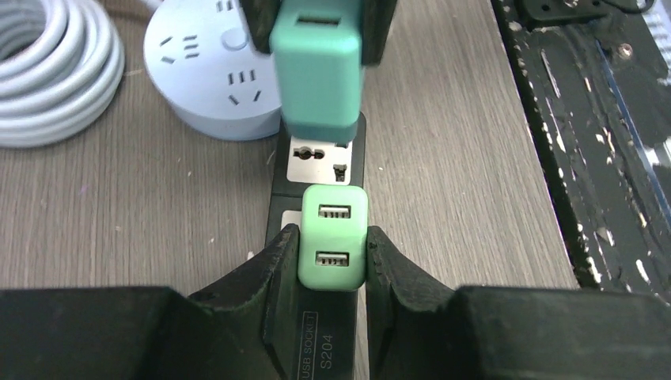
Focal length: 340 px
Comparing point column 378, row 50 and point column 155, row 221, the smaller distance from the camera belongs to point column 378, row 50.
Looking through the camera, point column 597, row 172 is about 0.224 m away.
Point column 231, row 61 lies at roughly 0.201 m from the camera.
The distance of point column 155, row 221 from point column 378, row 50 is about 0.169 m.
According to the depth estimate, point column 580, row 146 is 0.229 m from the camera.
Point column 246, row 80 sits 0.198 m from the camera.
